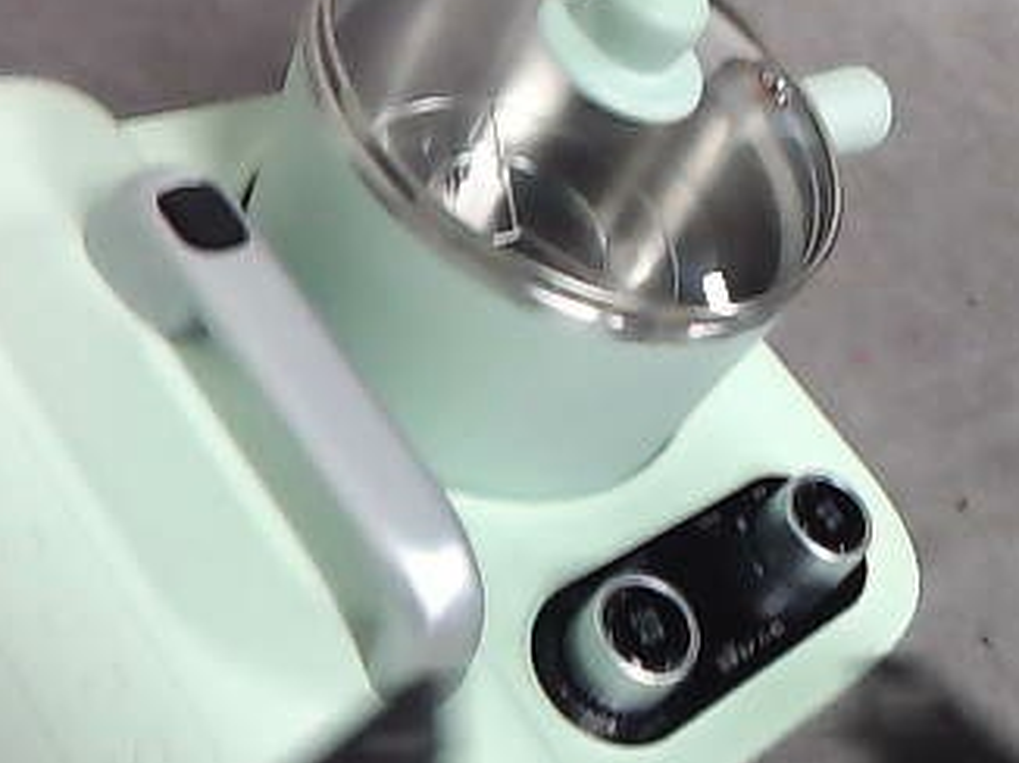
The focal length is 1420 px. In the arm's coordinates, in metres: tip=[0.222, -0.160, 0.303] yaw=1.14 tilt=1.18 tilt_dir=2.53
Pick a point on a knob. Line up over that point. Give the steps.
Knob: at (632, 636)
Going straight down, the gripper lands: below the picture
Offset right in the picture ≈ 0.074 m
Offset up in the picture ≈ 0.151 m
Picture right, in the arm's axes = (cos(yaw), sin(yaw)) = (cos(1.14), sin(1.14)) = (0.418, 0.909)
Picture up, in the arm's axes = (-sin(yaw), cos(yaw)) = (-0.909, 0.418)
Move = offset right · picture right + offset up · picture up = 0.074 · (0.418, 0.909) + 0.151 · (-0.909, 0.418) = (-0.106, 0.130) m
New position = tip + move = (0.222, -0.160) + (-0.106, 0.130) = (0.116, -0.030) m
Length of the move = √((-0.106)² + 0.130²) = 0.168 m
Lined up already (within 0.02 m)? 0.168 ≥ 0.02, so no
